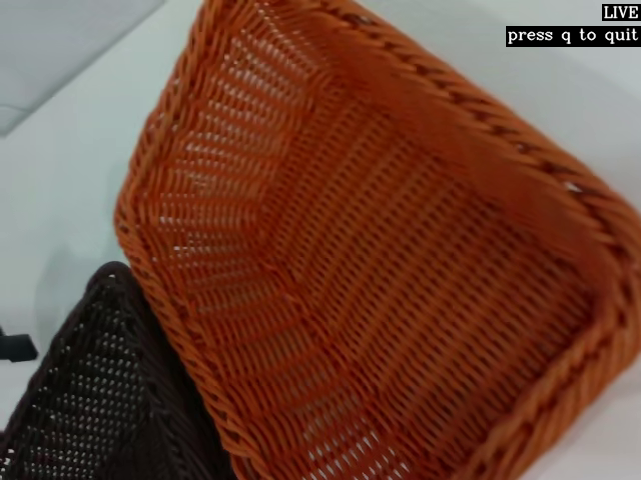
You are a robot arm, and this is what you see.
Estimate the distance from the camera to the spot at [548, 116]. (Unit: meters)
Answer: 0.334 metres
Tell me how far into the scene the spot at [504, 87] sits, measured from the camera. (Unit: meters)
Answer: 0.348 metres
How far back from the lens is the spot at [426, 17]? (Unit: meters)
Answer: 0.384 metres
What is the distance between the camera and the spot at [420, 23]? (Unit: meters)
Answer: 0.387 metres
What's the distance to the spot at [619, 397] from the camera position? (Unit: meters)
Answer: 0.316 metres
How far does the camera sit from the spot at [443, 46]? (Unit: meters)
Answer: 0.375 metres
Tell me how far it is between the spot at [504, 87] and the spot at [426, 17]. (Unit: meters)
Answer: 0.075 metres
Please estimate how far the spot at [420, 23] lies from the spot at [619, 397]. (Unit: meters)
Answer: 0.248 metres
